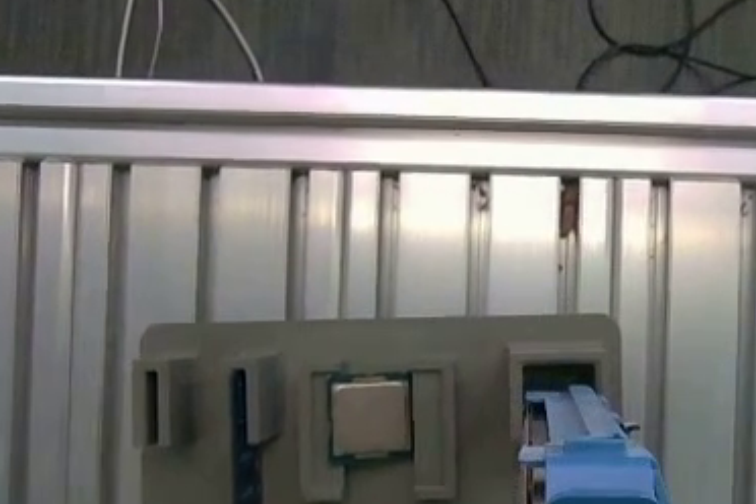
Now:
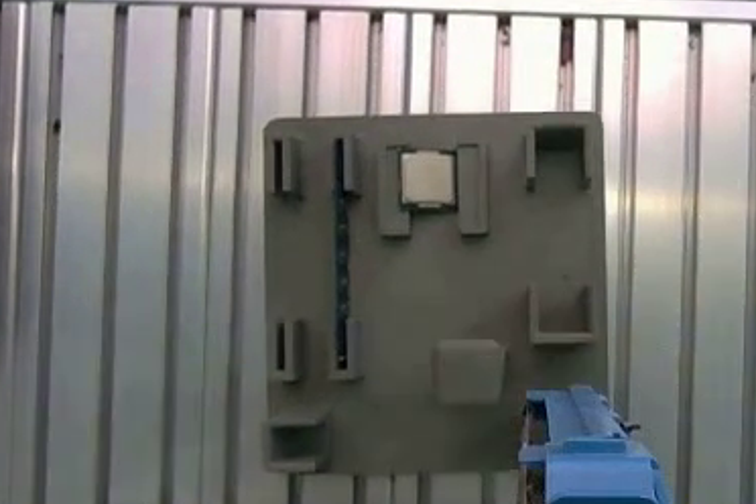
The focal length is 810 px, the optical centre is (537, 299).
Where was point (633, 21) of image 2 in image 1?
[661, 179]
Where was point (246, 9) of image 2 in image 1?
[117, 163]
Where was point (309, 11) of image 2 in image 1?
[205, 166]
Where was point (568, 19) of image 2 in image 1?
[570, 177]
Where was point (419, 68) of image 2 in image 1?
[361, 241]
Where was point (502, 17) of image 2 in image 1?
[477, 174]
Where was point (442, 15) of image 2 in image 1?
[391, 171]
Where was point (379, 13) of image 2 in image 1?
[302, 168]
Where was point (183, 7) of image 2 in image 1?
[29, 161]
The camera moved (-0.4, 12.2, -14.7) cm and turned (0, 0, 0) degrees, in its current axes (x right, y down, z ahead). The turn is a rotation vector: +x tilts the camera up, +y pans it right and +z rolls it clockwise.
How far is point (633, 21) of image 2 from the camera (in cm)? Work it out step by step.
In image 1: (661, 179)
Lens distortion: small
Corrected for the turn = (661, 179) rotated by (0, 0, 0) degrees = (661, 179)
Disparity in y = 179 − 21 = 158 px
Pixels from centre = 179 − 299 = -120 px
Depth = (focal length × move down − pixels from centre × move ahead) ÷ disparity = (810 × 12.2 − (-120) × (-14.7)) ÷ 158 = (9882 − 1764) ÷ 158 = 8118 ÷ 158 = 51.4 cm
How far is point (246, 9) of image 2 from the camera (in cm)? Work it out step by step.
In image 1: (117, 163)
Lens distortion: small
Corrected for the turn = (117, 163) rotated by (0, 0, 0) degrees = (117, 163)
Disparity in y = 163 − 9 = 154 px
Pixels from centre = 163 − 299 = -136 px
Depth = (focal length × move down − pixels from centre × move ahead) ÷ disparity = (810 × 12.2 − (-136) × (-14.7)) ÷ 154 = (9882 − 1999.2) ÷ 154 = 7882.8 ÷ 154 = 51.2 cm
